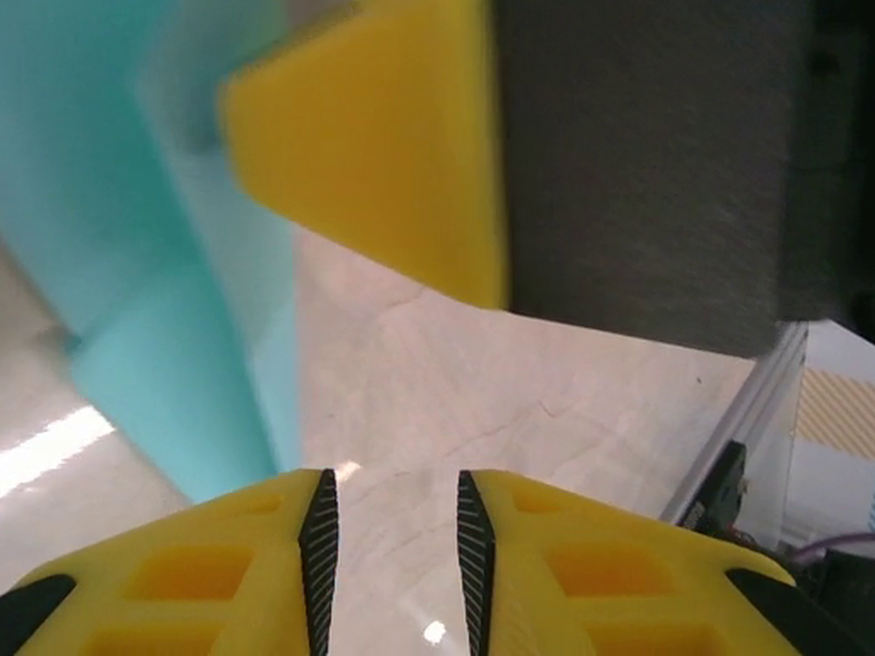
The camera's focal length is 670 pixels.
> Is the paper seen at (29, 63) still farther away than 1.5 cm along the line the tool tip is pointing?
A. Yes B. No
A. Yes
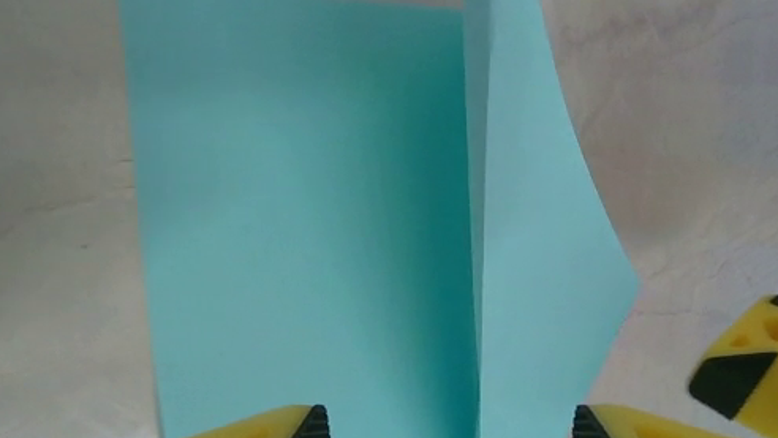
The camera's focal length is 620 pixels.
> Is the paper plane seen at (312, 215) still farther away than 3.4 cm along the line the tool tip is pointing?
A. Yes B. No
A. Yes
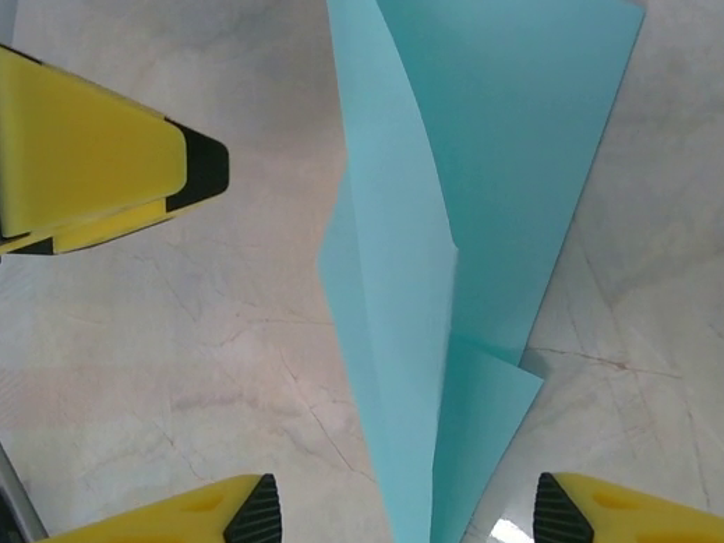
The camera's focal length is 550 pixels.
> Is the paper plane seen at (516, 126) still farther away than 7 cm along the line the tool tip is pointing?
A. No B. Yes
B. Yes
